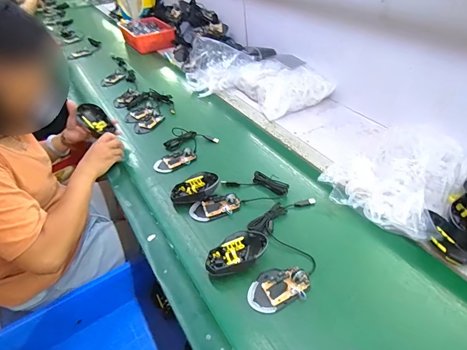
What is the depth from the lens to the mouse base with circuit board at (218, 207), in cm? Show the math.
Edge pixels: (189, 215), (239, 199)
Actual span across the view ~ 11.8 cm
Span in pixels = sqrt((239 - 189)**2 + (215 - 199)**2) = 52 px
Focal length ~ 300 px
Distance from the camera = focal length * actual span / span in pixels = 300 * 11.8 / 52 = 68.1 cm
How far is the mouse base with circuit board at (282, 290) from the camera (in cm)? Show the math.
Edge pixels: (247, 302), (308, 274)
Actual span across the view ~ 11.8 cm
Span in pixels = sqrt((308 - 247)**2 + (302 - 274)**2) = 67 px
Distance from the camera = focal length * actual span / span in pixels = 300 * 11.8 / 67 = 52.8 cm
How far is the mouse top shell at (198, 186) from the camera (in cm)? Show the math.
Edge pixels: (171, 200), (218, 176)
Actual span across the view ~ 12.5 cm
Span in pixels = sqrt((218 - 171)**2 + (200 - 176)**2) = 53 px
Distance from the camera = focal length * actual span / span in pixels = 300 * 12.5 / 53 = 70.8 cm
